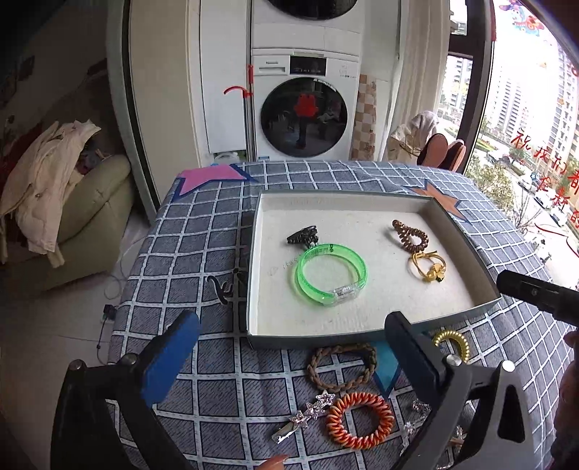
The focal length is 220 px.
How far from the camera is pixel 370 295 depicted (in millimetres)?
223

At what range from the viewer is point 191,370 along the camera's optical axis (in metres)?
0.17

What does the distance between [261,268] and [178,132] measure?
0.87 meters

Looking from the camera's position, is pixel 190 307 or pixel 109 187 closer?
pixel 190 307

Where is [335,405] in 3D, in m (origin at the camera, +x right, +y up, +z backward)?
(0.034, -0.124, -0.141)

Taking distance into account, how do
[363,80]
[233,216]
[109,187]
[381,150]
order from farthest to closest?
1. [381,150]
2. [363,80]
3. [109,187]
4. [233,216]

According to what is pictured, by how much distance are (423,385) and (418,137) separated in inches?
43.83

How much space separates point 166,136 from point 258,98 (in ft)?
1.70

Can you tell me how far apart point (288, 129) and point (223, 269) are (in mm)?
1113

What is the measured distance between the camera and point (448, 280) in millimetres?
237

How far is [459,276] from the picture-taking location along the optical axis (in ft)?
0.79

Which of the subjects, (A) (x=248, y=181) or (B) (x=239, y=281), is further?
(A) (x=248, y=181)

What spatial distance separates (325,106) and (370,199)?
1017 millimetres

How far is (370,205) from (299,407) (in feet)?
0.95

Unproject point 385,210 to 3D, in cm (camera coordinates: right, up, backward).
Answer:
(15.1, 5.9, -33.3)

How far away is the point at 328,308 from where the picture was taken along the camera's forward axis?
213 mm

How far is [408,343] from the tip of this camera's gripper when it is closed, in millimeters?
72

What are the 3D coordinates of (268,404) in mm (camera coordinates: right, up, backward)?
(-19, -127, -148)

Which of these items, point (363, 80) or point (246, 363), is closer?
point (246, 363)

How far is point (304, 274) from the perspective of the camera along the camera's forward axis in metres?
0.24

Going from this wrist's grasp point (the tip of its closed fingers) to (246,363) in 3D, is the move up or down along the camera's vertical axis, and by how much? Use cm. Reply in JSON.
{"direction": "down", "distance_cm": 6.5}

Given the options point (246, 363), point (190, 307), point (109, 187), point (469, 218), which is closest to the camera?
point (246, 363)

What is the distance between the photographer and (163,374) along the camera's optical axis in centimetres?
6.4

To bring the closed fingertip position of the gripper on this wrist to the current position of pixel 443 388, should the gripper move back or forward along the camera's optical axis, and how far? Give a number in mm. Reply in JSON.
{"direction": "back", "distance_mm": 79}

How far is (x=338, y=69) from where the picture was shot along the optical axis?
90.6 centimetres

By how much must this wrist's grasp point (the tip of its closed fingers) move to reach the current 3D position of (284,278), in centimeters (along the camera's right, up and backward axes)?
(-0.7, 0.2, -10.9)

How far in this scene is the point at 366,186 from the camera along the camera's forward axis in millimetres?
393
